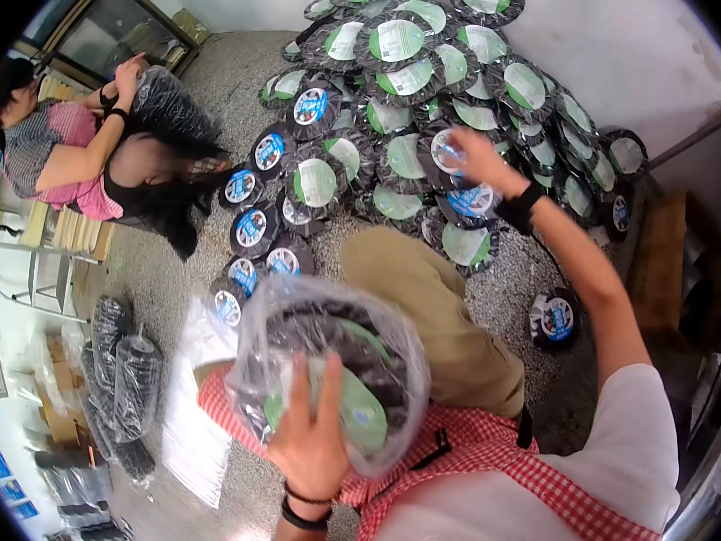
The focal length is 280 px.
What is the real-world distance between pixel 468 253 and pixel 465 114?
1.192 feet

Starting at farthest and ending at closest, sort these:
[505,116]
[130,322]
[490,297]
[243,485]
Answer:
[130,322] → [243,485] → [490,297] → [505,116]

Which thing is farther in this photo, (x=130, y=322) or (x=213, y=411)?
(x=130, y=322)

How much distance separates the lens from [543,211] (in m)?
0.293

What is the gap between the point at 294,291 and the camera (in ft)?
0.924

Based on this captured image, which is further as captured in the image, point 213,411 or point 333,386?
point 213,411

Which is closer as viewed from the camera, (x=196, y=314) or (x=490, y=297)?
(x=490, y=297)

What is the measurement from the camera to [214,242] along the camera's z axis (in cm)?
91.3

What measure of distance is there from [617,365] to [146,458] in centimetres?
196.7

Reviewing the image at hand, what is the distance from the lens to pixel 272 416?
260 mm

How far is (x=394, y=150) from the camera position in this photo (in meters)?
0.671

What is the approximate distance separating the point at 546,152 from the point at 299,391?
813 millimetres

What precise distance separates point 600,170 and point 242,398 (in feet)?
3.295

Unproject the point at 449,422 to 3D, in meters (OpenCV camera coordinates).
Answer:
(0.133, 0.227, 0.355)

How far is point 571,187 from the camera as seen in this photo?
616 mm

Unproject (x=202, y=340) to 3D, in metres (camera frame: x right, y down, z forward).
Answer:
(-0.577, 0.251, 0.870)

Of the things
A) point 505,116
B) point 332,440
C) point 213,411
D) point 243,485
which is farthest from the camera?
point 243,485

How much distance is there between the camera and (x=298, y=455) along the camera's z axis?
19.7 cm

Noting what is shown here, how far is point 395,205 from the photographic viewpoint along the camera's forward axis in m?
0.735

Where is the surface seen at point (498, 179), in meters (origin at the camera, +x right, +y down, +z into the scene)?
(0.187, -0.125, 0.329)

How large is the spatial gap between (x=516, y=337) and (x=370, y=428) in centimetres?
64.7

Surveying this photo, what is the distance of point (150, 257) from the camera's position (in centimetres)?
98.9

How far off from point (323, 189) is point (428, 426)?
609 millimetres
